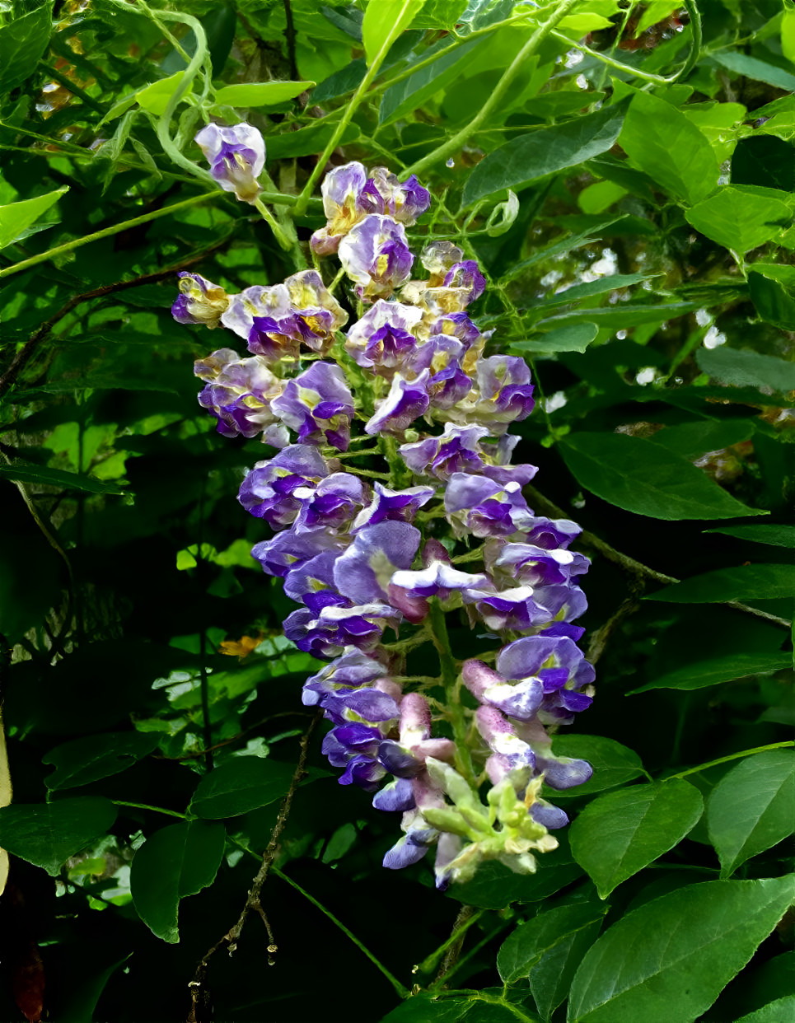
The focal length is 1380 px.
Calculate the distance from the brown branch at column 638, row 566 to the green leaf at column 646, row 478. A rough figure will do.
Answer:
41 mm
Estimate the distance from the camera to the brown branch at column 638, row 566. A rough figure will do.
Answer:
367 mm
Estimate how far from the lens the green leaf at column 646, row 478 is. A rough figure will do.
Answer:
333 mm
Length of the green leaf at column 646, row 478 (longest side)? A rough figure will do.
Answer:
51 mm
